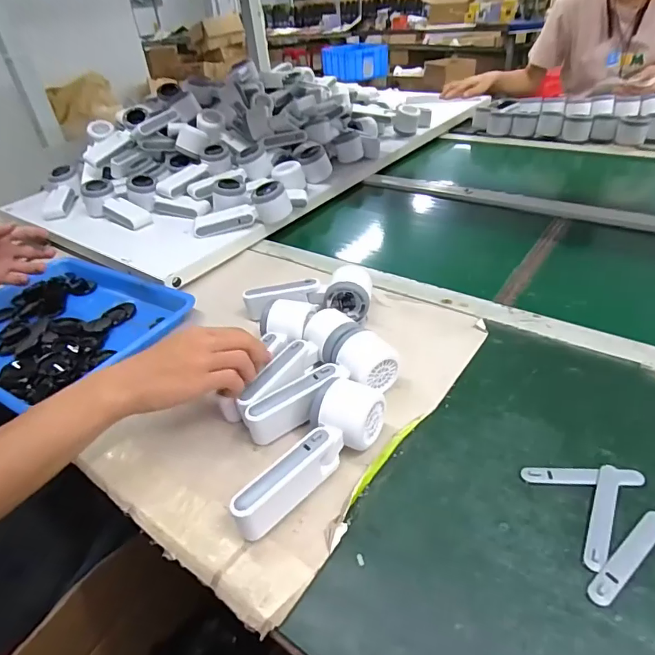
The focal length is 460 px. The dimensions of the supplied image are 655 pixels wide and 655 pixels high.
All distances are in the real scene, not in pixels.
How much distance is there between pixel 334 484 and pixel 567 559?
0.186 m

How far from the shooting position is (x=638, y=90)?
4.125ft

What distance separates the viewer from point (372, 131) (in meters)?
1.067

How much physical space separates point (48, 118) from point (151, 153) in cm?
26.2

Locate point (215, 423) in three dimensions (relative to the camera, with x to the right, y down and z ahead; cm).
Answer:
(-11.8, 10.1, 48.4)

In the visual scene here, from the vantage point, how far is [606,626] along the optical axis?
305 millimetres

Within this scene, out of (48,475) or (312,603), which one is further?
(48,475)

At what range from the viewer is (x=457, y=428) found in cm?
44.8

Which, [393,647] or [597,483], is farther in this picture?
[597,483]

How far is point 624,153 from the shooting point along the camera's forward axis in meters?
0.993

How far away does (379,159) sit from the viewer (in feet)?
3.345

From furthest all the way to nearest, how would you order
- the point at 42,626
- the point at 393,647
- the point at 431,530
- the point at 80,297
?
1. the point at 80,297
2. the point at 42,626
3. the point at 431,530
4. the point at 393,647

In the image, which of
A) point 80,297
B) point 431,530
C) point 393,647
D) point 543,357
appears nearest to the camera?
point 393,647

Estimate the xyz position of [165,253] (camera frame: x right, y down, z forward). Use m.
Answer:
(-0.258, -0.118, 0.731)

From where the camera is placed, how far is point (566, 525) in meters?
0.361

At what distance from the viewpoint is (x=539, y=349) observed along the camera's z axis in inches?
20.40

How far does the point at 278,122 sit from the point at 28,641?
3.066ft

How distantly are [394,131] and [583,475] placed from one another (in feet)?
3.174

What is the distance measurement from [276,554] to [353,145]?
2.830ft

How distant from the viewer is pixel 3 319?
0.699 meters

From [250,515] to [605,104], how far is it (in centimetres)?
137.0

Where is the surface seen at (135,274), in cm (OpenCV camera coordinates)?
(-30.1, -8.4, 72.1)

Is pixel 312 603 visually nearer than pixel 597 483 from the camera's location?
Yes
